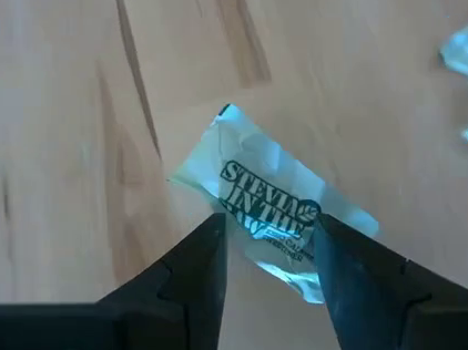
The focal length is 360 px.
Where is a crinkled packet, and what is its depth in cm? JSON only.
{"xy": [274, 196], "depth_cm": 10.6}
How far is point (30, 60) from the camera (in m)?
0.132
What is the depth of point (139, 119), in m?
0.123
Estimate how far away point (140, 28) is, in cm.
13.0
